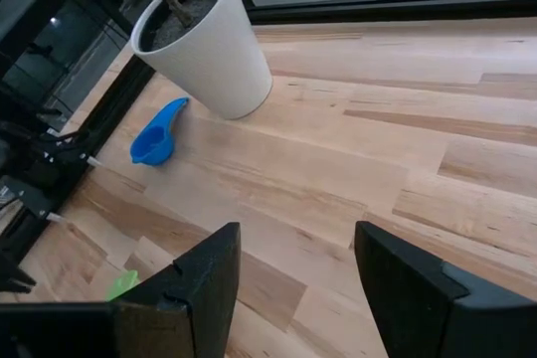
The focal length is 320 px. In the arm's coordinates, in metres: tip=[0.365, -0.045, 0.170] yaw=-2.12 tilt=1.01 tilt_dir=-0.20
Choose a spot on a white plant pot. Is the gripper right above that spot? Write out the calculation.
White plant pot: pixel (212, 61)
Going straight down, the gripper lands at: (400, 315)
Gap right in the picture: about -0.121 m
Gap up in the picture: about 0.246 m
Picture right, in the arm's axes = (cos(yaw), sin(yaw)) = (cos(-2.12), sin(-2.12)) = (-0.522, -0.853)
Picture up, in the arm's axes = (-sin(yaw), cos(yaw)) = (0.853, -0.522)
Move = gap right * picture right + gap up * picture up = -0.121 * (-0.522, -0.853) + 0.246 * (0.853, -0.522) = (0.273, -0.025) m
Target = tip + move = (0.365, -0.045) + (0.273, -0.025) = (0.638, -0.070) m
Distance to move = sqrt(0.273^2 + (-0.025)^2) = 0.274 m
Lined up (within 0.02 m)? 0.274 >= 0.02, so no
